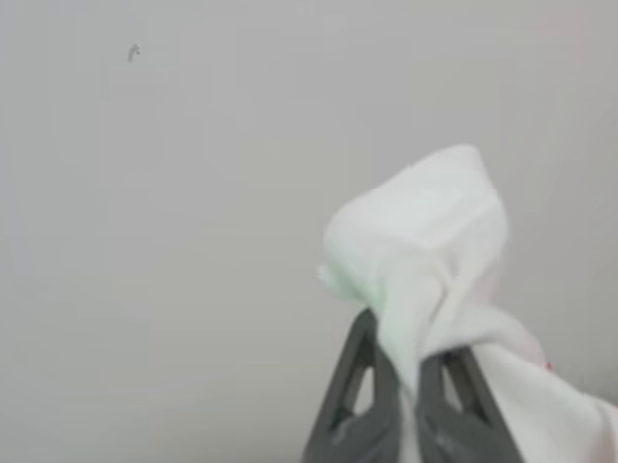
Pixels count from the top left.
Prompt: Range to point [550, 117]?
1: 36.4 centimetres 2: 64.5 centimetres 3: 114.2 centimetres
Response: 1: 36.4 centimetres

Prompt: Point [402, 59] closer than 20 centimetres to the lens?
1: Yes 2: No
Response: 2: No

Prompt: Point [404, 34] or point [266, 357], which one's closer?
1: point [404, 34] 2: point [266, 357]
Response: 1: point [404, 34]

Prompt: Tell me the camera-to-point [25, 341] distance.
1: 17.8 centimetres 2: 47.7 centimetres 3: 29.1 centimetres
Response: 2: 47.7 centimetres

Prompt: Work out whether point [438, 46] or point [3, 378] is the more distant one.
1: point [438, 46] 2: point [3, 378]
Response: 2: point [3, 378]

